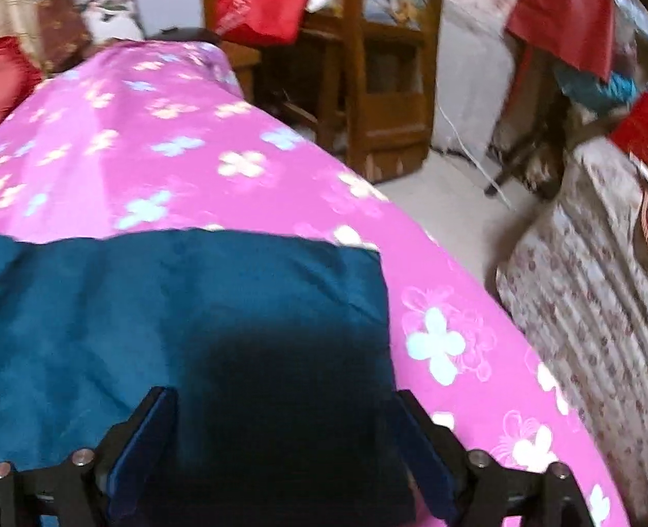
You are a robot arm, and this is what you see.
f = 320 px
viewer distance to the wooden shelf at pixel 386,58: 83.9 centimetres
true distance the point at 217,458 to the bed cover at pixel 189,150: 24.5 centimetres
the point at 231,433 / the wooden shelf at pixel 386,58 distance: 106.0 centimetres
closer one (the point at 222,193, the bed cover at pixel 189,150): The point at 222,193
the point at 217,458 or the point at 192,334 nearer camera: The point at 217,458
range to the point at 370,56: 80.5 centimetres
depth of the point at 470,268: 88.4 centimetres
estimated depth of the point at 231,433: 9.8 centimetres
